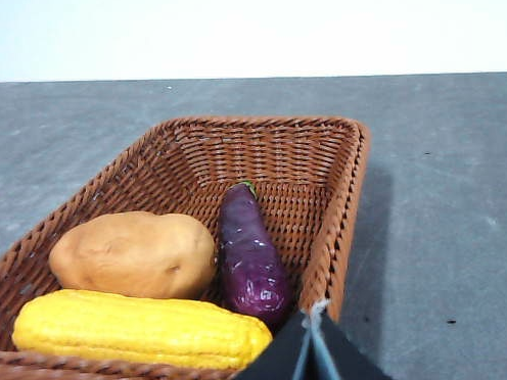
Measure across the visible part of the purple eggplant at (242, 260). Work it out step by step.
Real span ≈ 3.5 cm
Opposite edges: (219, 266), (277, 252)
Span in the image = sqrt((277 - 219)^2 + (266 - 252)^2) = 60 px
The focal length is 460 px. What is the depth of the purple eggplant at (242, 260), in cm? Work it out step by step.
Distance = focal length * real span / span in the image = 460 * 3.5 / 60 = 26.8 cm
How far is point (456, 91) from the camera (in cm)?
63.1
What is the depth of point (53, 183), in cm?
46.2
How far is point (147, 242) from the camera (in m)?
0.253
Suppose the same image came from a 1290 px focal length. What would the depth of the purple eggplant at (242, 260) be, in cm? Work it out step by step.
Distance = focal length * real span / span in the image = 1290 * 3.5 / 60 = 75.2 cm
